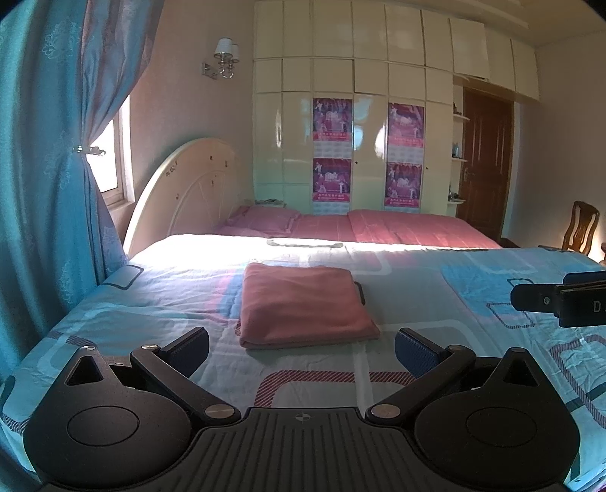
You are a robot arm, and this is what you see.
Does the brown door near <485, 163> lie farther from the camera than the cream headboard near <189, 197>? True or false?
True
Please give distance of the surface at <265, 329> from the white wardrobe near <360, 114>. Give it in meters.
2.595 m
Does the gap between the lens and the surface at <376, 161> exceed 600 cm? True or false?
False
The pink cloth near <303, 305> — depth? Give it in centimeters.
49.3 cm
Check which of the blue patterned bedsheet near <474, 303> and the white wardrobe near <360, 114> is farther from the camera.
The white wardrobe
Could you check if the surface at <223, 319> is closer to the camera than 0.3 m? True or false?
False
